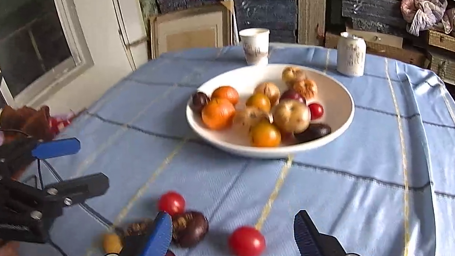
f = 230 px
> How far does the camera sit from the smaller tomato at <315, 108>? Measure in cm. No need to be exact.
31 cm
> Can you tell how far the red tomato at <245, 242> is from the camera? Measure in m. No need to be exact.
0.19 m
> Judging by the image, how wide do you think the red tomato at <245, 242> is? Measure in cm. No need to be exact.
3 cm
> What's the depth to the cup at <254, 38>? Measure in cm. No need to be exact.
47 cm
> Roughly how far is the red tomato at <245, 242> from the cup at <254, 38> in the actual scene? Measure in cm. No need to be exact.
45 cm
